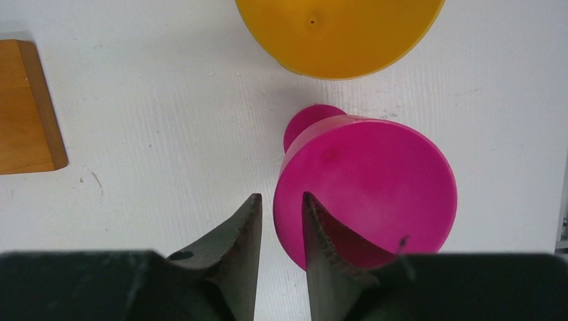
In this image, the depth of the surface at [484, 99] is roughly 0.28 meters.
In this image, the depth of the surface at [114, 54] is roughly 0.27 meters.
In this image, the depth of the surface at [551, 205] is roughly 0.31 meters.
In this image, the depth of the surface at [269, 301] is roughly 0.34 meters.
